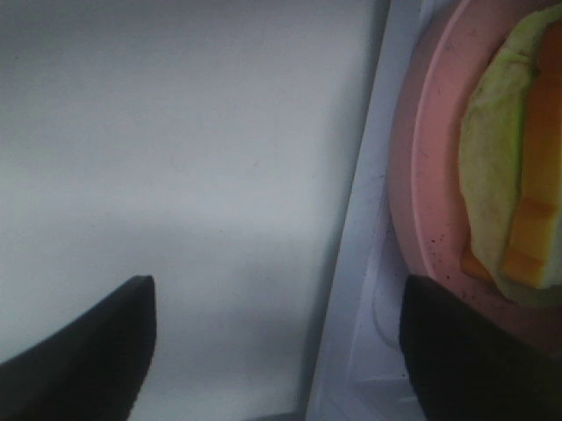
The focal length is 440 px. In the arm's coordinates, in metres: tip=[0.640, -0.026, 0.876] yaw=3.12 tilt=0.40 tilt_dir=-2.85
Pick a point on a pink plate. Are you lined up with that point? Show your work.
Pink plate: at (457, 47)
Where the gripper would land: (186, 196)
Gap right in the picture ≈ 0.137 m
Gap up in the picture ≈ 0.079 m
Picture right, in the arm's axes = (cos(yaw), sin(yaw)) = (cos(3.12), sin(3.12)) = (-1.000, 0.022)
Picture up, in the arm's axes = (-sin(yaw), cos(yaw)) = (-0.022, -1.000)
Move = gap right × picture right + gap up × picture up = 0.137 × (-1.000, 0.022) + 0.079 × (-0.022, -1.000) = (-0.139, -0.076) m
New position = tip + move = (0.640, -0.026) + (-0.139, -0.076) = (0.501, -0.102) m
Length of the move = √((-0.139)² + (-0.076)²) = 0.158 m
Lined up (within 0.02 m)? 0.158 ≥ 0.02, so no
